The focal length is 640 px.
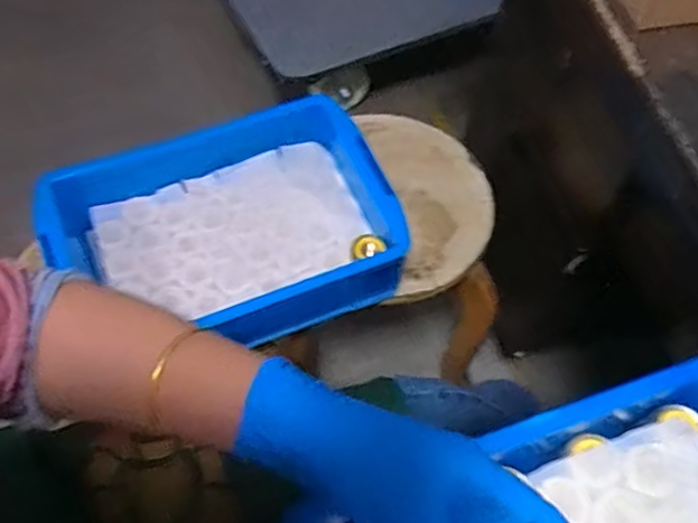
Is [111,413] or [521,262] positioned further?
[521,262]

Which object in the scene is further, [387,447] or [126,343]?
[126,343]

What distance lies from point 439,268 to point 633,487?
14.62 inches

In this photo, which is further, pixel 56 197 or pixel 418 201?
pixel 418 201

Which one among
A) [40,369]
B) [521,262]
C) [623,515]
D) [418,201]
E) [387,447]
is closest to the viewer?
[387,447]

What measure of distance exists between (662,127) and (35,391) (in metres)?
0.46

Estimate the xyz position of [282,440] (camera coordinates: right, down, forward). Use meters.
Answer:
(-0.032, 0.087, 0.310)

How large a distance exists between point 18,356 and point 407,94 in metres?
1.19

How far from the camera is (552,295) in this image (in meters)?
0.96

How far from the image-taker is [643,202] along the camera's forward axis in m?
0.73

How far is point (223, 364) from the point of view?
1.164ft

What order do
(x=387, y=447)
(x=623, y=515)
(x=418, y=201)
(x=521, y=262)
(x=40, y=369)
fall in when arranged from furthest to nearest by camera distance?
(x=521, y=262)
(x=418, y=201)
(x=623, y=515)
(x=40, y=369)
(x=387, y=447)

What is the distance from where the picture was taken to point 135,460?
0.50 metres

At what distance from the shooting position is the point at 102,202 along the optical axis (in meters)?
0.74

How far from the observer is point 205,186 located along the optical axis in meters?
0.77

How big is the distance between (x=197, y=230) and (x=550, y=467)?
0.47 meters

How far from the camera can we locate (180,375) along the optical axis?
0.35 metres

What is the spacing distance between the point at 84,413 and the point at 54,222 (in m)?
0.44

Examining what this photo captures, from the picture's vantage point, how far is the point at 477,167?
854 mm

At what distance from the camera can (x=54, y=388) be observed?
0.35m

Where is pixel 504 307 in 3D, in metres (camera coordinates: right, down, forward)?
(0.248, 0.073, 1.003)

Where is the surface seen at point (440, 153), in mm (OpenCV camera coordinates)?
(123, -143, 850)

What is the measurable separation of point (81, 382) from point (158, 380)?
4.1cm
